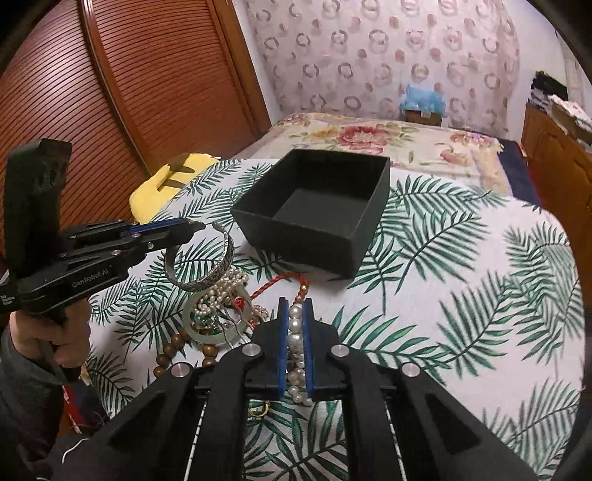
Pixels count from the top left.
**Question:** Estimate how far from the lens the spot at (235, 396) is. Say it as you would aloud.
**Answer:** fifty-five millimetres

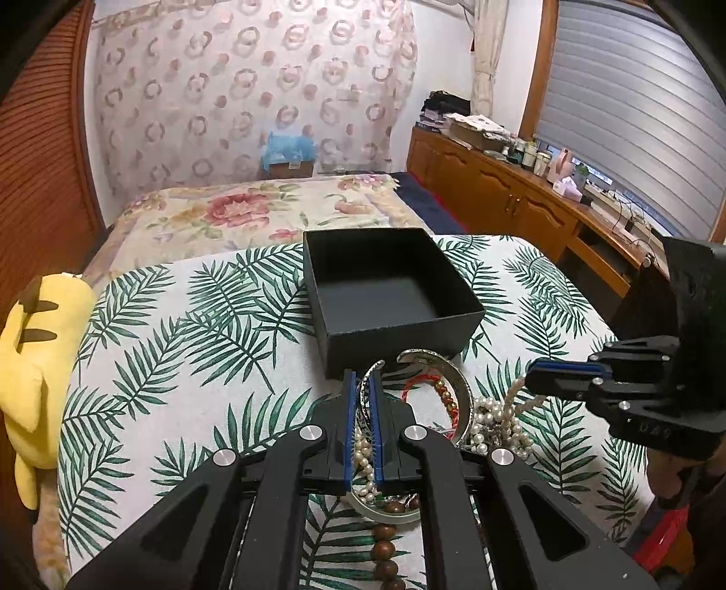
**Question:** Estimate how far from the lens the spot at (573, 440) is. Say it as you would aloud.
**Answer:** one hundred eighty-five millimetres

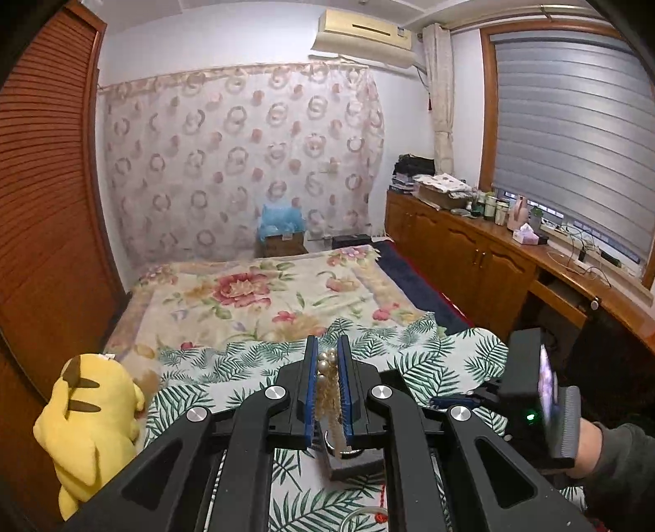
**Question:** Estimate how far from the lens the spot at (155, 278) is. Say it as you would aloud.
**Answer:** one thousand ninety-one millimetres

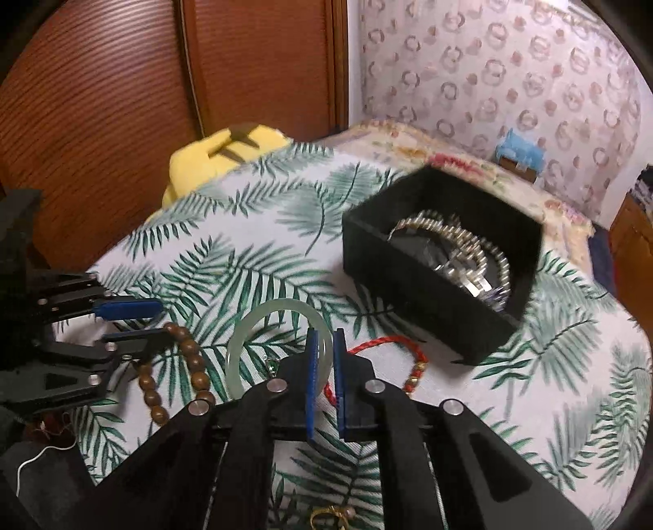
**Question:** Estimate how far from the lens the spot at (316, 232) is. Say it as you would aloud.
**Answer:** two hundred thirty-five millimetres

